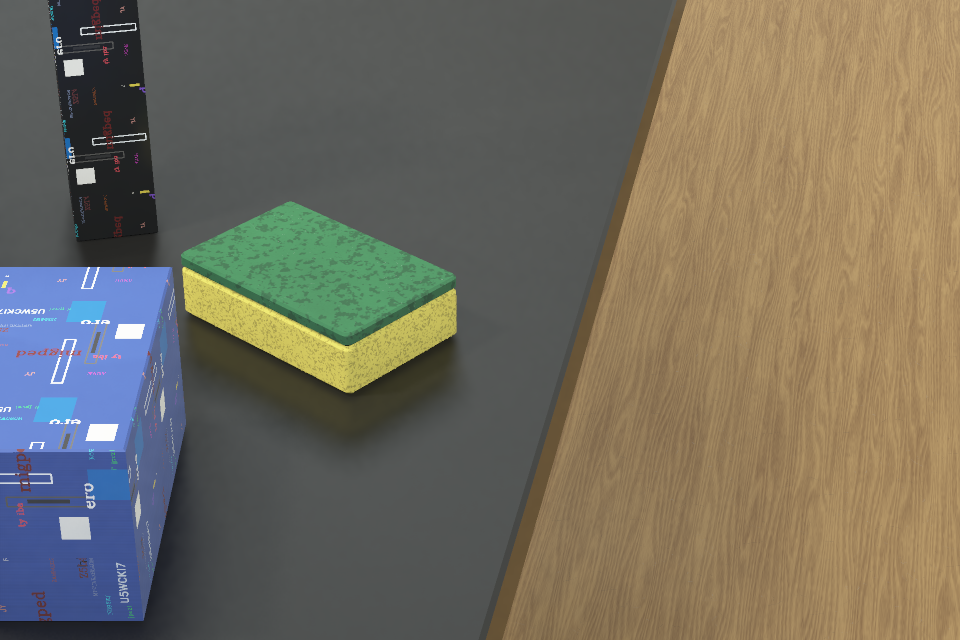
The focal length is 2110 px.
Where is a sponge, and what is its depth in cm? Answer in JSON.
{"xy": [320, 295], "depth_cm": 87.0}
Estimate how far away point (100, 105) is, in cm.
93.9
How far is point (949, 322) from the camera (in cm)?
215.1
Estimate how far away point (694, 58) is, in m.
2.718
